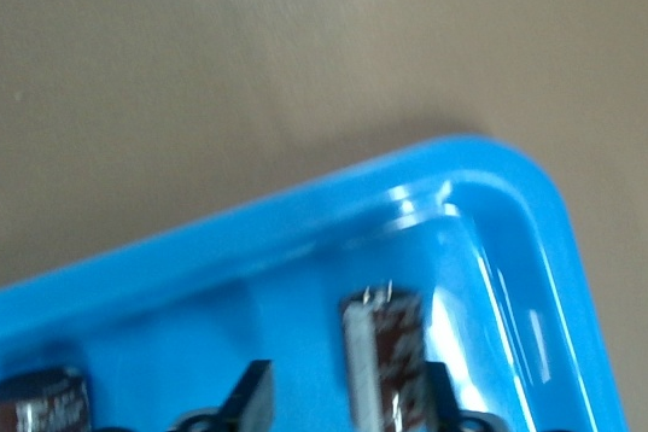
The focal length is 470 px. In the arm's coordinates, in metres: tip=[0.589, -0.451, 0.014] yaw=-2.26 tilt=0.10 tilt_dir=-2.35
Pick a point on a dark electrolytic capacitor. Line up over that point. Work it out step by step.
Dark electrolytic capacitor: pixel (386, 365)
Where the gripper would land: (347, 401)
Offset right in the image ≈ 0.012 m
Offset up in the image ≈ 0.020 m
Image right, in the arm's axes = (cos(yaw), sin(yaw)) = (cos(-2.26), sin(-2.26)) = (-0.636, -0.772)
Image up, in the arm's axes = (-sin(yaw), cos(yaw)) = (0.772, -0.636)
Move = offset right × image right + offset up × image up = 0.012 × (-0.636, -0.772) + 0.020 × (0.772, -0.636) = (0.008, -0.022) m
Goal = tip + move = (0.589, -0.451) + (0.008, -0.022) = (0.597, -0.473) m
Distance to move = √(0.008² + (-0.022)²) = 0.023 m
Lined up to begin with (within 0.02 m)? 0.023 ≥ 0.02, so no
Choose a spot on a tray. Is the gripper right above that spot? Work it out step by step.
Tray: pixel (517, 184)
Where the gripper would land: (347, 401)
Offset right in the image ≈ 0.054 m
Offset up in the image ≈ 0.076 m
Image right, in the arm's axes = (cos(yaw), sin(yaw)) = (cos(-2.26), sin(-2.26)) = (-0.636, -0.772)
Image up, in the arm's axes = (-sin(yaw), cos(yaw)) = (0.772, -0.636)
Move = offset right × image right + offset up × image up = 0.054 × (-0.636, -0.772) + 0.076 × (0.772, -0.636) = (0.024, -0.090) m
Goal = tip + move = (0.589, -0.451) + (0.024, -0.090) = (0.613, -0.541) m
Distance to move = √(0.024² + (-0.090)²) = 0.093 m
Lined up (within 0.02 m)? 0.093 ≥ 0.02, so no
